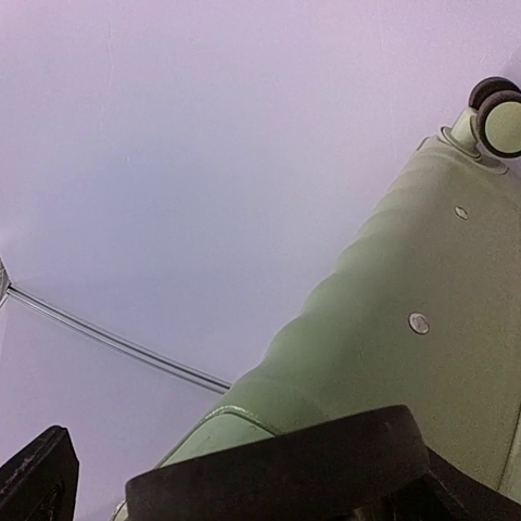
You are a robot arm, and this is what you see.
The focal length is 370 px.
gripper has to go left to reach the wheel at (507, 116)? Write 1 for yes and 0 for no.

0

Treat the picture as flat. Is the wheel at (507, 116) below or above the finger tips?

above

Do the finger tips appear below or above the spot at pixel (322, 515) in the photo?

above

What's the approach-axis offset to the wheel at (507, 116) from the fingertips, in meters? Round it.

0.20 meters

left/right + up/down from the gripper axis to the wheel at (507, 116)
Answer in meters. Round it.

0.25 meters to the right; 0.10 meters up

